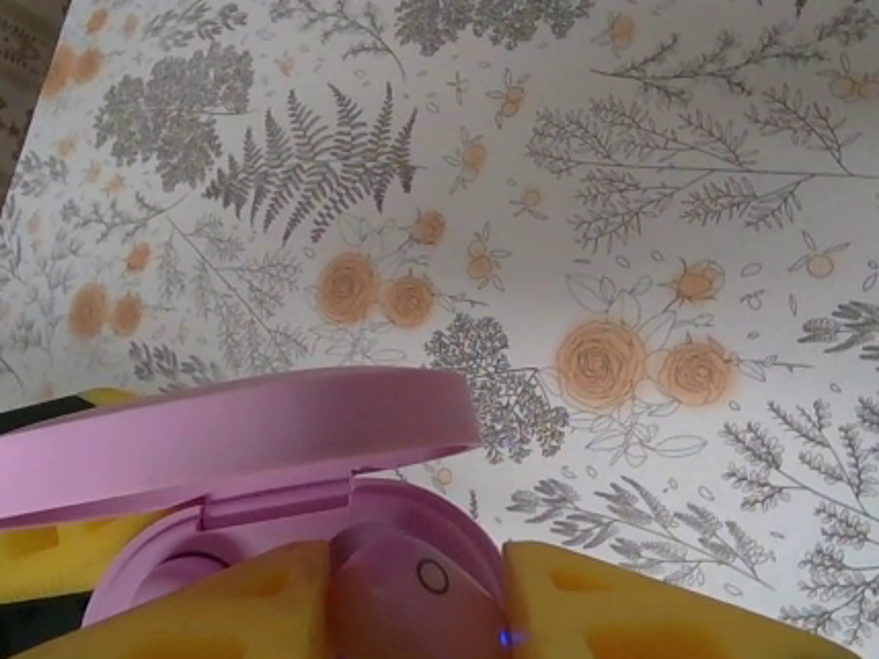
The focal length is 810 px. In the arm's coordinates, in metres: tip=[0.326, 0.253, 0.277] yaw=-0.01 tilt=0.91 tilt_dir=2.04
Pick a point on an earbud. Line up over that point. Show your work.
Earbud: pixel (413, 623)
Spot straight below the gripper: (418, 579)
Error right in the picture: about 0.004 m
Error up in the picture: about -0.004 m
Picture right, in the arm's axes = (cos(yaw), sin(yaw)) = (cos(-0.01), sin(-0.01)) = (1.000, -0.010)
Picture up, in the arm's axes = (-sin(yaw), cos(yaw)) = (0.010, 1.000)
Move = error right * picture right + error up * picture up = 0.004 * (1.000, -0.010) + (-0.004) * (0.010, 1.000) = (0.004, -0.004) m
Goal = tip + move = (0.326, 0.253) + (0.004, -0.004) = (0.330, 0.249) m
Distance to move = sqrt(0.004^2 + (-0.004)^2) = 0.006 m
Lined up already (within 0.02 m)? 0.006 < 0.02, so yes
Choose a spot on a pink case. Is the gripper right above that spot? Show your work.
Pink case: pixel (259, 458)
Spot straight below the gripper: (418, 579)
Error right in the picture: about 0.001 m
Error up in the picture: about 0.012 m
Picture right, in the arm's axes = (cos(yaw), sin(yaw)) = (cos(-0.01), sin(-0.01)) = (1.000, -0.010)
Picture up, in the arm's axes = (-sin(yaw), cos(yaw)) = (0.010, 1.000)
Move = error right * picture right + error up * picture up = 0.001 * (1.000, -0.010) + 0.012 * (0.010, 1.000) = (0.001, 0.012) m
Goal = tip + move = (0.326, 0.253) + (0.001, 0.012) = (0.327, 0.265) m
Distance to move = sqrt(0.001^2 + 0.012^2) = 0.012 m
Lined up (within 0.02 m)? 0.012 < 0.02, so yes
